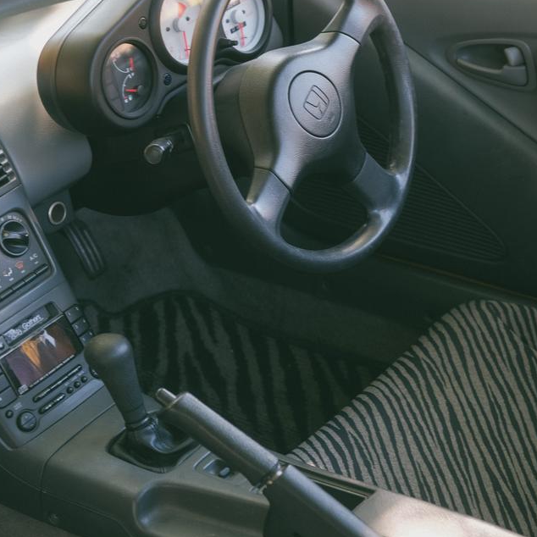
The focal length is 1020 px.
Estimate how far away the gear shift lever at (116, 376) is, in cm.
135.5
